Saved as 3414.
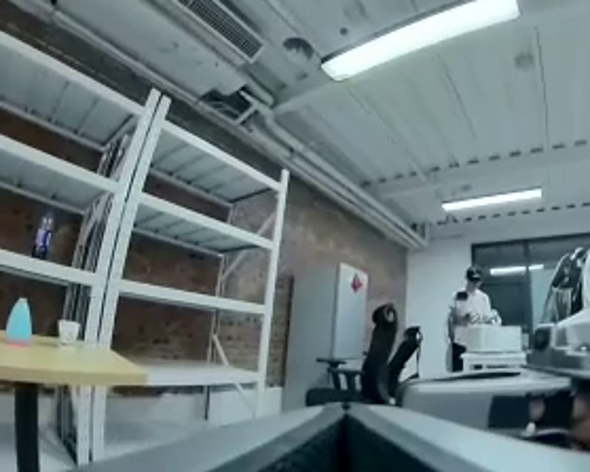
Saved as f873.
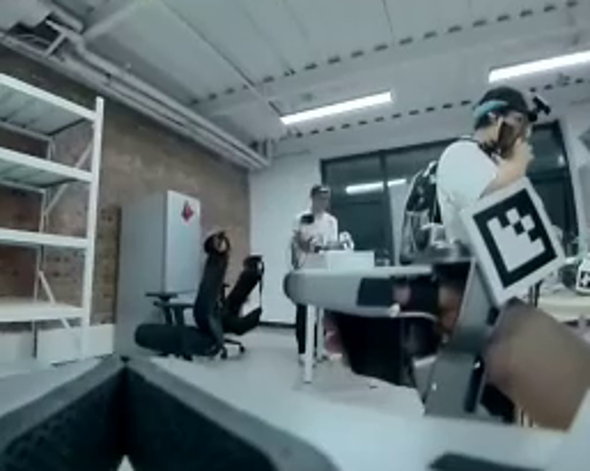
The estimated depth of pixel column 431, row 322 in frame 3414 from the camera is 15.5 ft.
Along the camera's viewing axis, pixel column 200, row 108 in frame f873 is 12.5 ft out.
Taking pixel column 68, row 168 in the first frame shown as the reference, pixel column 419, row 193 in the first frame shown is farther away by 9.4 ft.
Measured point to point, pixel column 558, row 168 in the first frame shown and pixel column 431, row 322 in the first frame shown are 10.0 ft apart.
